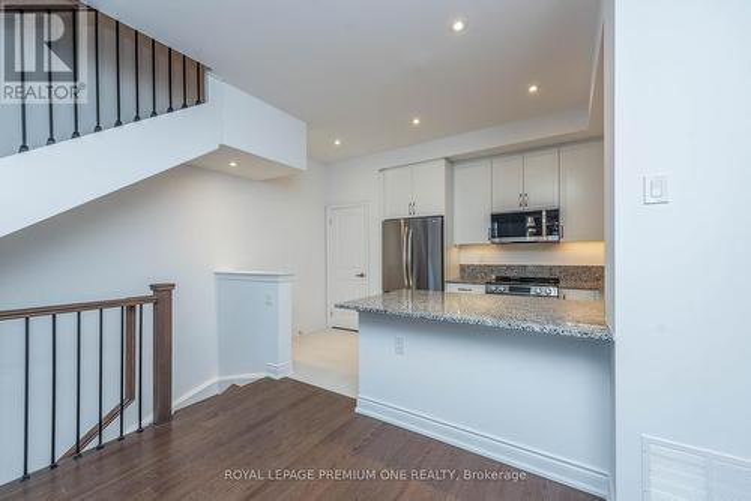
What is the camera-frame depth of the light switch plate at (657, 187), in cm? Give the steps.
Opposite edges: (656, 174), (656, 204)
True span across the view ≈ 12.5 cm
Span in the image = 204 − 174 = 30 px
Focal length ≈ 320 px
Depth = focal length × true span / span in the image = 320 × 12.5 / 30 = 133.3 cm
